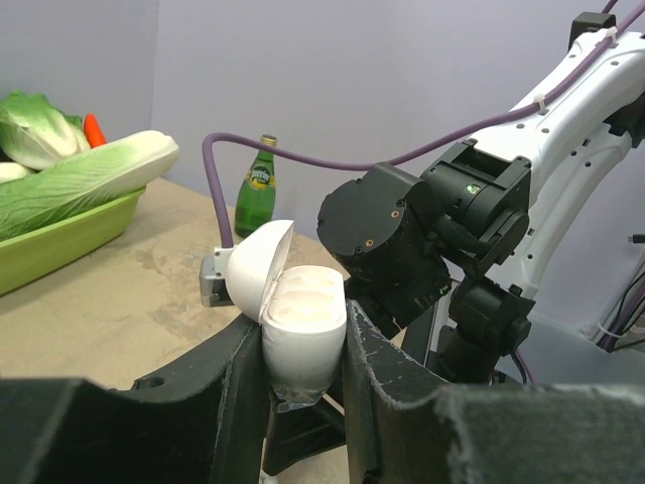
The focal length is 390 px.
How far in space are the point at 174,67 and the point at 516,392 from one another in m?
0.969

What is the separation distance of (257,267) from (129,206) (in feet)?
1.833

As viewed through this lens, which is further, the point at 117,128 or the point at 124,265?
the point at 117,128

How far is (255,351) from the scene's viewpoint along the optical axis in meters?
0.101

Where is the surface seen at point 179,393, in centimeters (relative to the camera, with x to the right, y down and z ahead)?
(-2.5, 2.5, 6.6)

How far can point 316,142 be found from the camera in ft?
2.584

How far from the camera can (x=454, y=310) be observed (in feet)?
1.542

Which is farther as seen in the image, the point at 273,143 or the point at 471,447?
the point at 273,143

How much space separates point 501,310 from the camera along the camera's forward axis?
429 millimetres

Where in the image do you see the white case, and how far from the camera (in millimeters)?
(302, 333), 103 millimeters

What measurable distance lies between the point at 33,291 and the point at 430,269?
459mm

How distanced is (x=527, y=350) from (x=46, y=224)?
704mm

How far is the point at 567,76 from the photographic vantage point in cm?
32.2

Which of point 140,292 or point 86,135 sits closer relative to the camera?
point 140,292

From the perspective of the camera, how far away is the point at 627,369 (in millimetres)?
649

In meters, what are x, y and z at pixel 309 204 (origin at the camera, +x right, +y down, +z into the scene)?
(-0.040, -0.087, 0.834)

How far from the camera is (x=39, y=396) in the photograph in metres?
0.032

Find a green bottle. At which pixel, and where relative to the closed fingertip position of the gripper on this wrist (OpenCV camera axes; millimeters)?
[260, 197], offset (-112, -109, 542)

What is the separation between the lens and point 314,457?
0.364m
